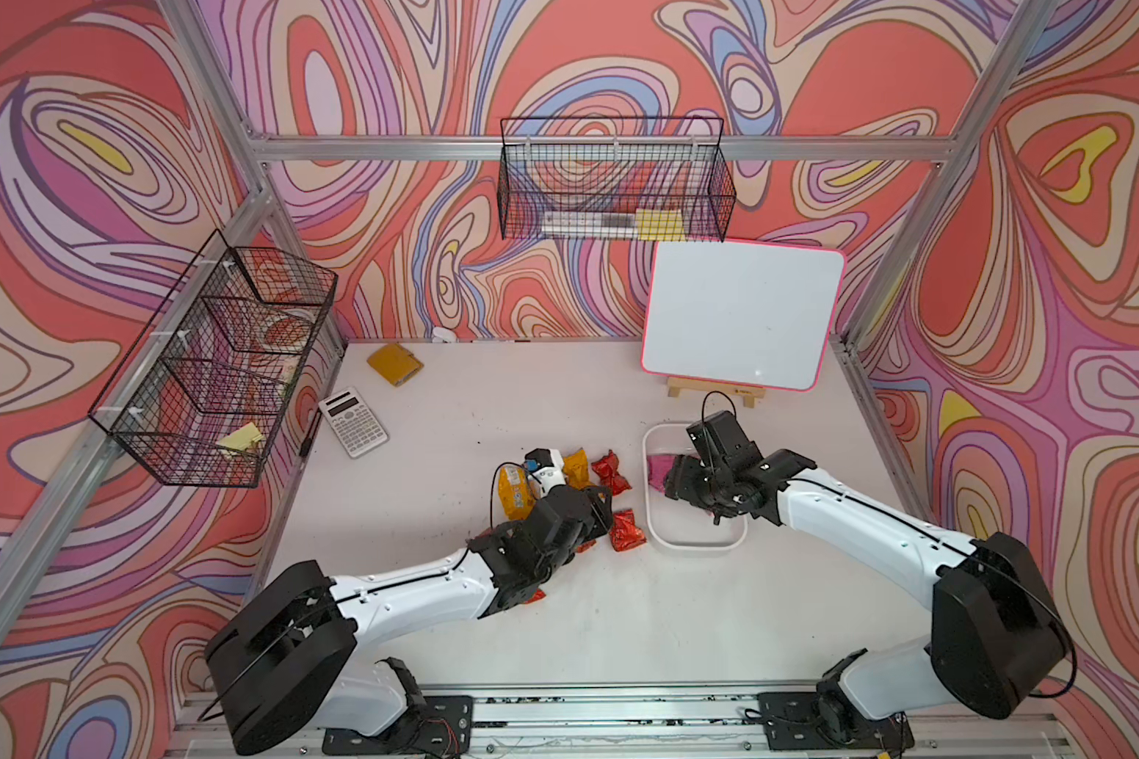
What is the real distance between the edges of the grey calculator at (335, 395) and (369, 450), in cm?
15.6
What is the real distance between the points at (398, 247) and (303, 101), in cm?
29.1
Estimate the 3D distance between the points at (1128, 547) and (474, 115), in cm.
107.9
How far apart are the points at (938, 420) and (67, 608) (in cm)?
130.2
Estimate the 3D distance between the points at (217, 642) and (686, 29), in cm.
95.9
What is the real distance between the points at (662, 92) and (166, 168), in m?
0.743
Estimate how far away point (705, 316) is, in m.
1.025
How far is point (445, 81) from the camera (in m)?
0.857
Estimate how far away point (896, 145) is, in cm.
91.3
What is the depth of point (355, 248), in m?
1.076
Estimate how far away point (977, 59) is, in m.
0.825
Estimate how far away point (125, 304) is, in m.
0.678
